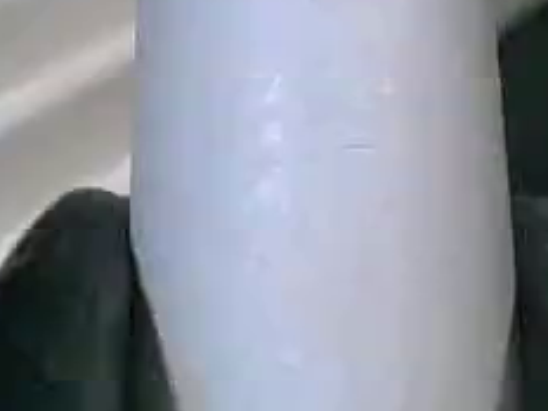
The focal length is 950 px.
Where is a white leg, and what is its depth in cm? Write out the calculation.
Pixel: (315, 133)
Opposite edges: (133, 153), (504, 153)
Span in the image = 504 − 133 = 371 px
Actual span ≈ 3.7 cm
Distance = focal length × actual span / span in the image = 950 × 3.7 / 371 = 9.5 cm
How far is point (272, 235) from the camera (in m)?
0.086
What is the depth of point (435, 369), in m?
0.084
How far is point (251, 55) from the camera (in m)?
0.089
